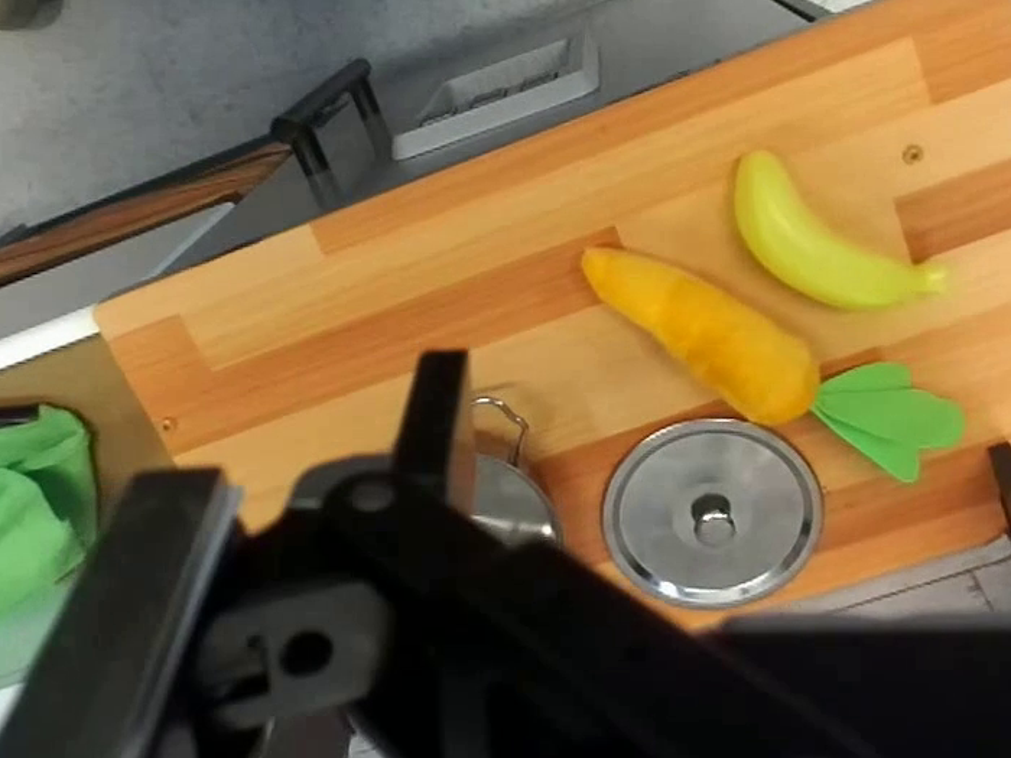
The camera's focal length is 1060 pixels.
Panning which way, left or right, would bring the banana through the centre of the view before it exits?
right
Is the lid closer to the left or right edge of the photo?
right
